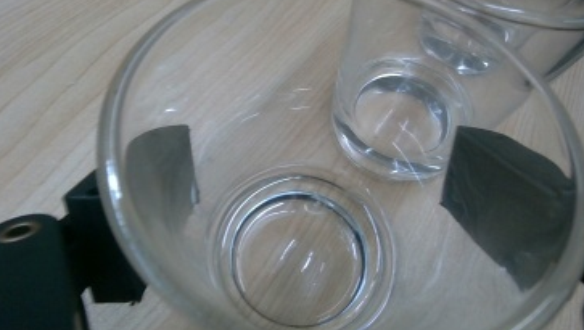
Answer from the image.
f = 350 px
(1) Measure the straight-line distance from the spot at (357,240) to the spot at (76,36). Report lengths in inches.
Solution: 6.7 inches
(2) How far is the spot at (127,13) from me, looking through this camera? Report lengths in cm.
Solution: 18.7 centimeters
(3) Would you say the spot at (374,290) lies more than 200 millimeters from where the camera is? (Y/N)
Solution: N
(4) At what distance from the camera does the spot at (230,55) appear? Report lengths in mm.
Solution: 180 millimeters
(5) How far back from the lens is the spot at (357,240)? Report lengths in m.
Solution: 0.121 meters
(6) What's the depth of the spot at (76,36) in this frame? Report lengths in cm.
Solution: 17.5 centimeters
